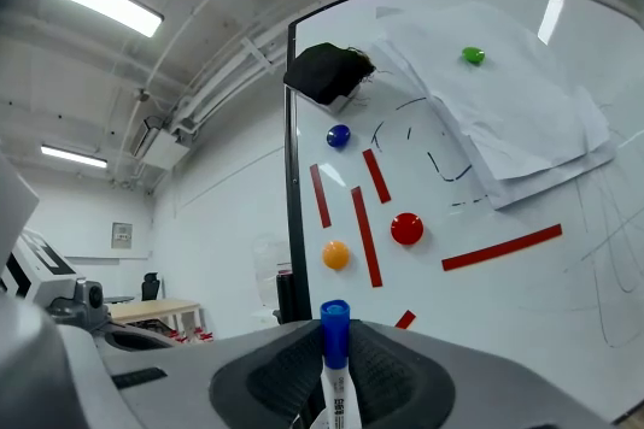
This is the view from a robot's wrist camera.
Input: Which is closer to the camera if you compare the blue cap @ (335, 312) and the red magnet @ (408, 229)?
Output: the blue cap
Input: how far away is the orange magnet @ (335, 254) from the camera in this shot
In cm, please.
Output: 18.4 cm
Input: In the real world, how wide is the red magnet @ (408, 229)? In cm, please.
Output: 2.9 cm
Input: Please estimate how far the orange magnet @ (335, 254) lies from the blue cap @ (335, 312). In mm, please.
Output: 102 mm
